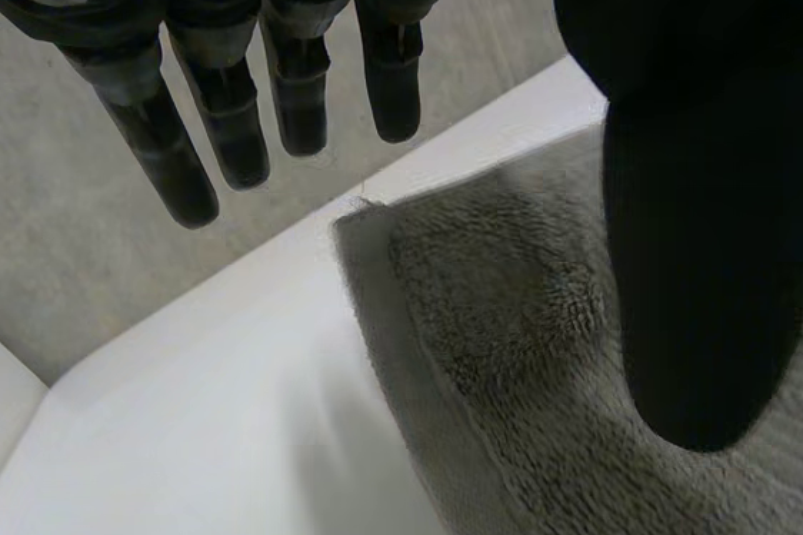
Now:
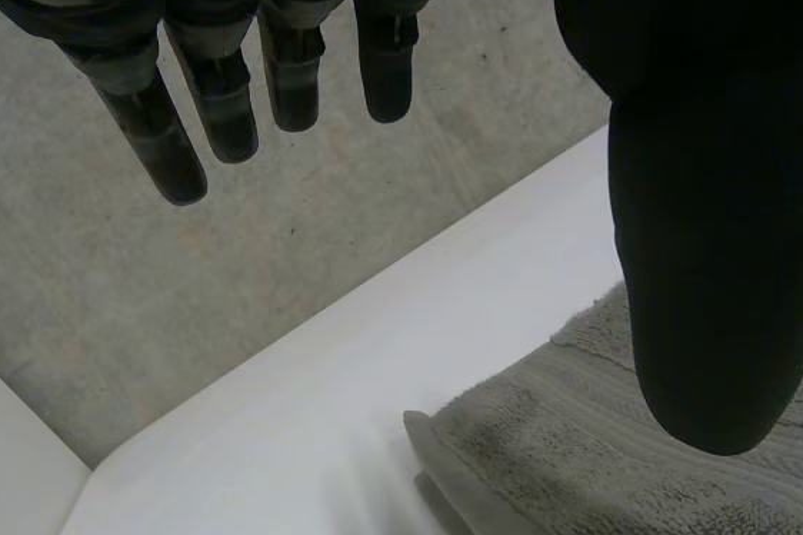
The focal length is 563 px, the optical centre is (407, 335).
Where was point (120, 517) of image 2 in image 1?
[75, 447]
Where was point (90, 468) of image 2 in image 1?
[47, 384]
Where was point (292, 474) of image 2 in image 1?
[297, 403]
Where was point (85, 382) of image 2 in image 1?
[35, 282]
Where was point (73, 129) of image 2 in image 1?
out of view
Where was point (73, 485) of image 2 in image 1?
[28, 401]
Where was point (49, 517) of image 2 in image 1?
out of view
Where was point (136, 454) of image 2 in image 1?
[100, 369]
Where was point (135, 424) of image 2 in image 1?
[100, 334]
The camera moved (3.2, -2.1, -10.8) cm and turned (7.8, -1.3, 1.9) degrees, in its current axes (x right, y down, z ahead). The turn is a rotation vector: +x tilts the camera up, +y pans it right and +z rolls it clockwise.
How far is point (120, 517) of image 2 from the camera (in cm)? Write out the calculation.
Same point in image 1: (75, 447)
Lens distortion: small
Without the rotation = (75, 447) rotated by (-7.8, 1.3, -1.9) degrees = (85, 539)
Disparity in x = 85 − 120 = -35 px
Pixels from centre = 85 − 407 = -322 px
Depth = (focal length × move right − pixels from centre × move ahead) / disparity = (563 × 3.2 − (-322) × (-10.8)) / (-35) = (1801.6 − 3477.6) / (-35) = -1676 / (-35) = 47.9 cm
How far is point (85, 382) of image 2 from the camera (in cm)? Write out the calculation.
Same point in image 1: (35, 282)
Lens distortion: small
Without the rotation = (35, 282) rotated by (-7.8, 1.3, -1.9) degrees = (54, 371)
Disparity in x = 54 − 85 = -31 px
Pixels from centre = 54 − 407 = -353 px
Depth = (focal length × move right − pixels from centre × move ahead) / disparity = (563 × 3.2 − (-353) × (-10.8)) / (-31) = (1801.6 − 3812.4) / (-31) = -2010.8 / (-31) = 64.9 cm
